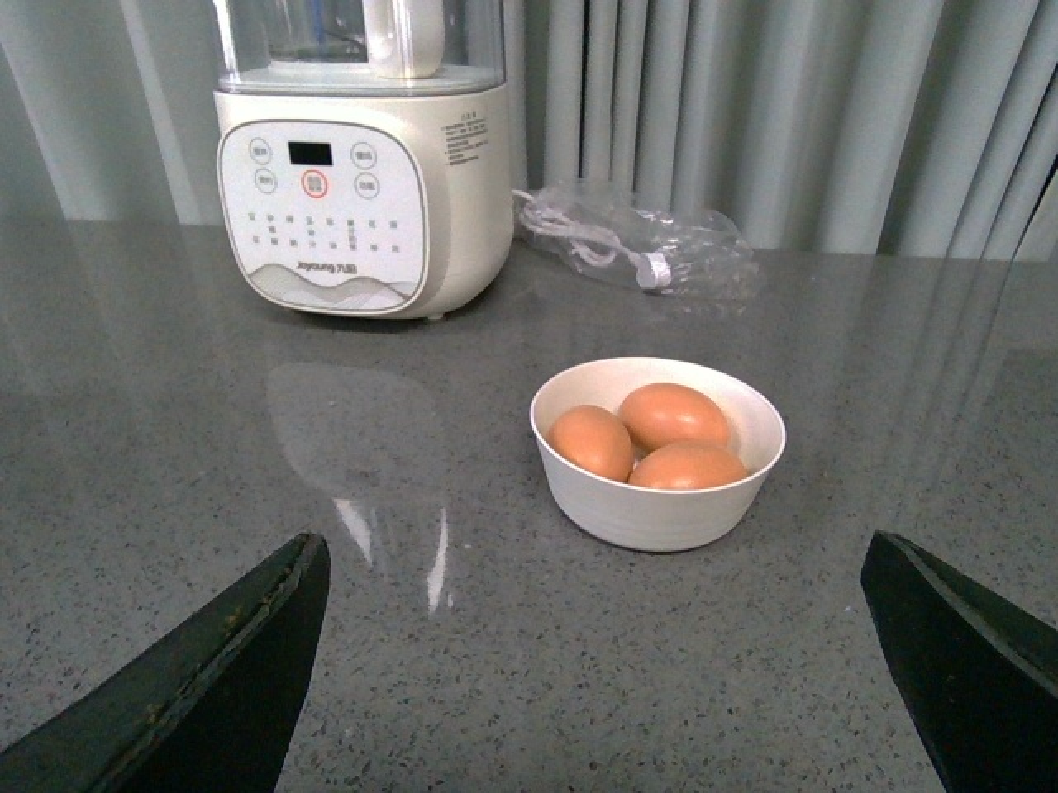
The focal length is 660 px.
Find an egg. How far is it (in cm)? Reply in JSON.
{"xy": [589, 436], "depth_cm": 30.7}
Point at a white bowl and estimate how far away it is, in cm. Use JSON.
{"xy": [630, 516], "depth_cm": 28.1}
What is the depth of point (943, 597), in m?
0.083
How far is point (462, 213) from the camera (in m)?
0.464
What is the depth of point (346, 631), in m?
0.260
